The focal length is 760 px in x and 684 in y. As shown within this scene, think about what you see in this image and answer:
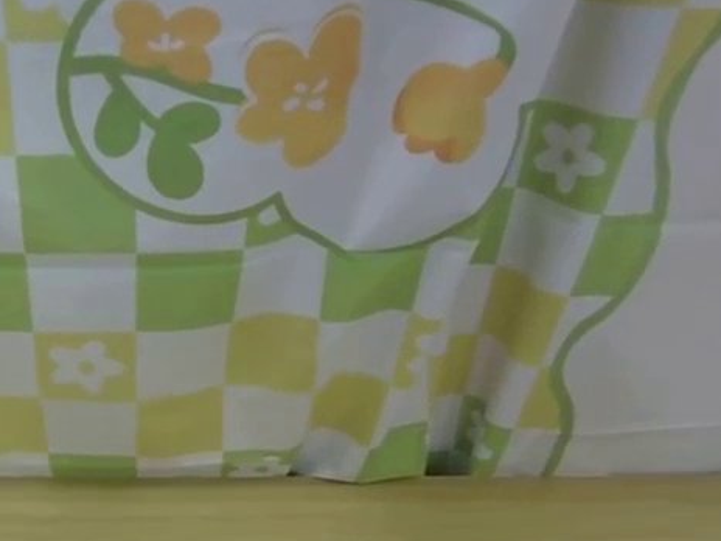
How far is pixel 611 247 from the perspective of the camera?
603 mm

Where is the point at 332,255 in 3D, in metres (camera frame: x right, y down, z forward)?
(-0.020, -0.011, 0.551)

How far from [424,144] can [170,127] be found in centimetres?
15.8

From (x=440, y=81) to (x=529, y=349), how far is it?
257mm

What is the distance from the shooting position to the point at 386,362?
599mm

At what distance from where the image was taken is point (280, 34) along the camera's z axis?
449 millimetres

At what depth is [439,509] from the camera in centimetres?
64.8

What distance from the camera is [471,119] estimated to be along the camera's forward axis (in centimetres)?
50.5

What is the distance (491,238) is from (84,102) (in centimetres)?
34.6

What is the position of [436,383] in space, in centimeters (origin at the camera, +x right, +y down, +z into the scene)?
(6.2, 10.5, 66.5)

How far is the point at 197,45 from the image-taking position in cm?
44.5

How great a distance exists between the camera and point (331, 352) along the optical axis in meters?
0.58

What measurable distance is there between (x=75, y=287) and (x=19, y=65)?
0.522 feet

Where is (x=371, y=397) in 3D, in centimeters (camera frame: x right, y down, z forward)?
(0.9, 11.1, 61.3)

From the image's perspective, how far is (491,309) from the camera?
663 mm

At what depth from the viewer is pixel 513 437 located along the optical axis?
68.2cm
